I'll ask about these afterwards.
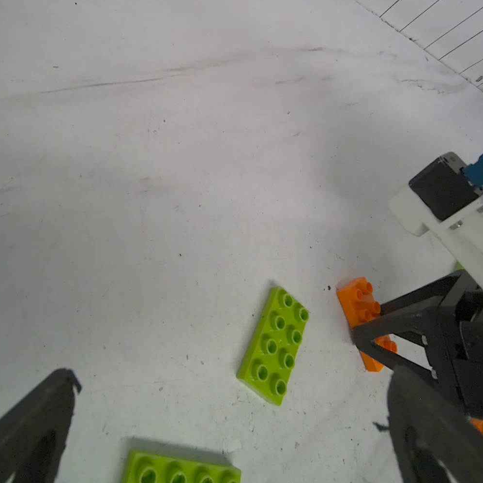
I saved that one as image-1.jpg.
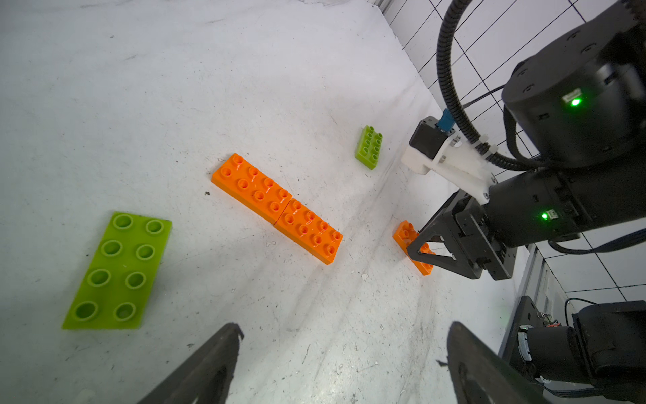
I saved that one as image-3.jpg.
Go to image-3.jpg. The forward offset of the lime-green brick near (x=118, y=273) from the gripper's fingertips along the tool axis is 3.9 centimetres.
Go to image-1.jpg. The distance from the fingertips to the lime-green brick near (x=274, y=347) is 13.0 centimetres.
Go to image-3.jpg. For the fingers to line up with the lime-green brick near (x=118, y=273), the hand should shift 12.6 centimetres to the left.
